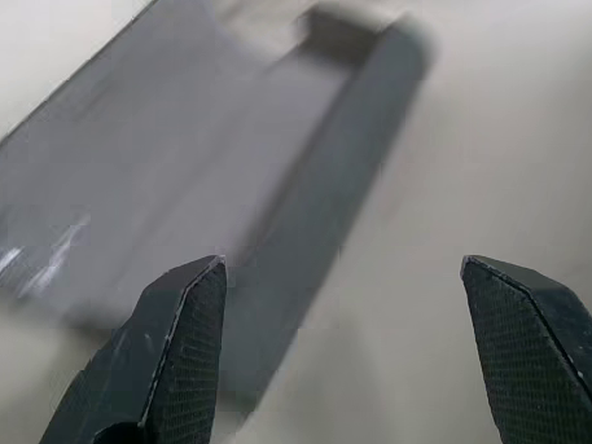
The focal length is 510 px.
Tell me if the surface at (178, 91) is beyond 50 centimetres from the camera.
no
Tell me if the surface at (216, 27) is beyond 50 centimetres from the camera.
no
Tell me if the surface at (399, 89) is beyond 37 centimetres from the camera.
no
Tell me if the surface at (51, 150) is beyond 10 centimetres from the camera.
yes
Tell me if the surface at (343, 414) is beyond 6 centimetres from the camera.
yes
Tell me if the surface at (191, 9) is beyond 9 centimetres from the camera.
yes
